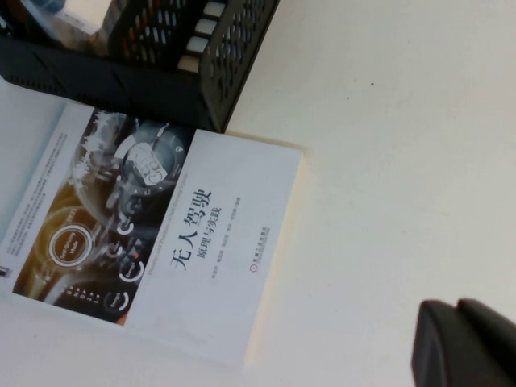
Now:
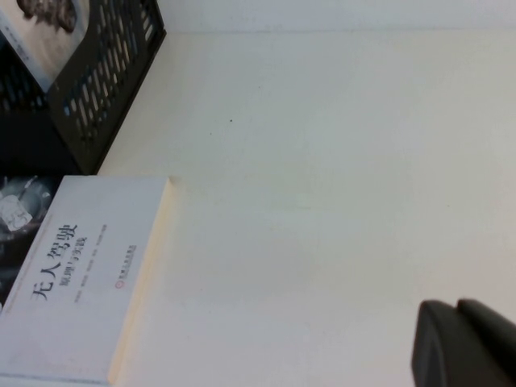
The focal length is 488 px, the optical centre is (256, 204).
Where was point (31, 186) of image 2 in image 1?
[163, 135]
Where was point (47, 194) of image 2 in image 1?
[181, 149]
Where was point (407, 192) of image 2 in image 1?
out of view
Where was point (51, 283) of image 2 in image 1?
[189, 252]
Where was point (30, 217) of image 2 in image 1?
[165, 173]
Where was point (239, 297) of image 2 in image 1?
[368, 303]
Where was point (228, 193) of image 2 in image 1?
[364, 179]
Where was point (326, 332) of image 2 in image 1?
hidden
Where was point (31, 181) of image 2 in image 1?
[163, 129]
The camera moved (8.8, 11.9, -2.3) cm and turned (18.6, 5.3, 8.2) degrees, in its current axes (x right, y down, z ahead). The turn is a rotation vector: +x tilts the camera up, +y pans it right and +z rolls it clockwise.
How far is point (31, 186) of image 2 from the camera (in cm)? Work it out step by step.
Match in image 1: (163, 135)
Lens distortion: small
With the camera's turn undone = (163, 135) rotated by (-18.6, -5.3, -8.2) degrees = (116, 313)
Shift in y = 313 - 186 = 127 px
Pixels from centre = 313 - 204 = 109 px
Depth = (focal length × move down - pixels from centre × move ahead) / shift = (488 × 11.9 - 109 × (-2.3)) / 127 = (5807.2 - (-250.7)) / 127 = 6057.9 / 127 = 47.7 cm
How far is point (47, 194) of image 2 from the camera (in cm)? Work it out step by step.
Match in image 1: (181, 149)
Lens distortion: small
With the camera's turn undone = (181, 149) rotated by (-18.6, -5.3, -8.2) degrees = (136, 325)
Shift in y = 325 - 194 = 131 px
Pixels from centre = 325 - 204 = 121 px
Depth = (focal length × move down - pixels from centre × move ahead) / shift = (488 × 11.9 - 121 × (-2.3)) / 131 = (5807.2 - (-278.3)) / 131 = 6085.5 / 131 = 46.5 cm
